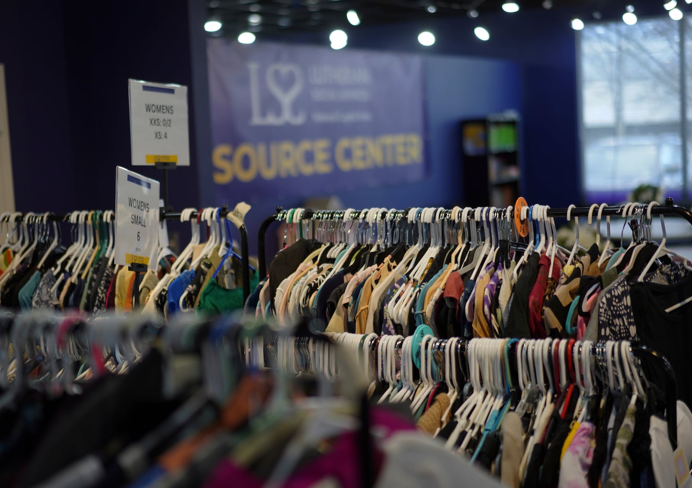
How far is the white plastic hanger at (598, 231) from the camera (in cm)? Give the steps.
Edges: (604, 202), (600, 265)
Real span across the line of sight ≈ 19.6 cm
Apparent span = √((604 − 600)² + (265 − 202)²) = 63 px
Focal length ≈ 690 px
Depth = focal length × real span ÷ apparent span = 690 × 19.6 ÷ 63 = 214.7 cm
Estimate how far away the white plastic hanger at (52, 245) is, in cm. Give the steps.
Edges: (55, 221), (39, 269)
Real span across the line of sight ≈ 22.1 cm
Apparent span = √((55 − 39)² + (269 − 221)²) = 51 px
Depth = focal length × real span ÷ apparent span = 690 × 22.1 ÷ 51 = 299.0 cm
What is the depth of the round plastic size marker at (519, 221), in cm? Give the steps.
Edges: (520, 196), (521, 237)
Real span across the line of sight ≈ 12.9 cm
Apparent span = √((521 − 520)² + (237 − 196)²) = 41 px
Depth = focal length × real span ÷ apparent span = 690 × 12.9 ÷ 41 = 217.1 cm
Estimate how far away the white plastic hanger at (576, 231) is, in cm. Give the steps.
Edges: (571, 204), (570, 263)
Real span across the line of sight ≈ 19.0 cm
Apparent span = √((571 − 570)² + (263 − 204)²) = 59 px
Depth = focal length × real span ÷ apparent span = 690 × 19.0 ÷ 59 = 222.2 cm
